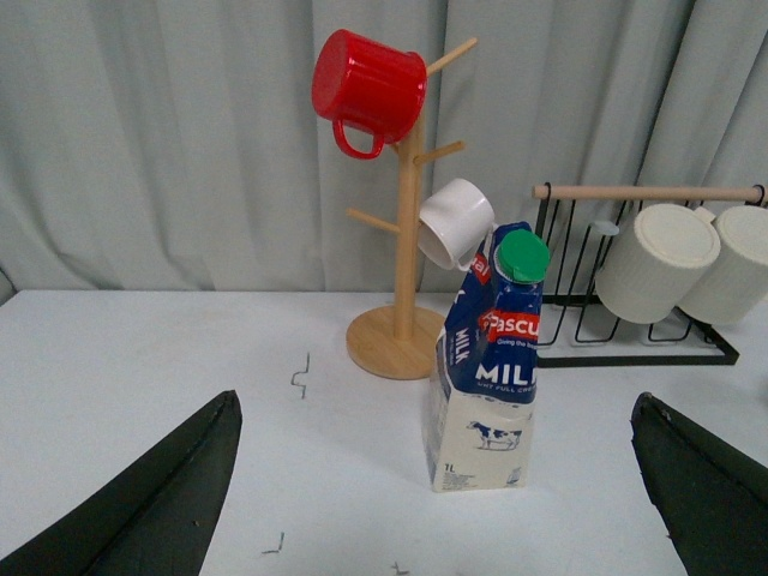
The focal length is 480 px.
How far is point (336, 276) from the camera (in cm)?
61.3
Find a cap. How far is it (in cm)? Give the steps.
Position in the image: (523, 255)
Endpoints: (497, 256), (549, 256)
Apparent size = 549 - 497 = 52 px
True size ≈ 3.0 cm
Depth = focal length · true size / apparent size = 480 · 3.0 / 52 = 27.7 cm
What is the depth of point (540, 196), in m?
0.472
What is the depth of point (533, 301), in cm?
28.4
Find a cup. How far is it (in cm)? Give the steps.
Position in the image: (457, 216)
Endpoints: (431, 260), (475, 187)
Apparent size = √((475 - 431)² + (260 - 187)²) = 85 px
True size ≈ 8.5 cm
Depth = focal length · true size / apparent size = 480 · 8.5 / 85 = 48.0 cm
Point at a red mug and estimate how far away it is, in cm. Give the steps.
Position in the image: (369, 84)
Endpoints: (346, 153), (382, 45)
Apparent size = √((382 - 346)² + (153 - 45)²) = 114 px
True size ≈ 8.2 cm
Depth = focal length · true size / apparent size = 480 · 8.2 / 114 = 34.5 cm
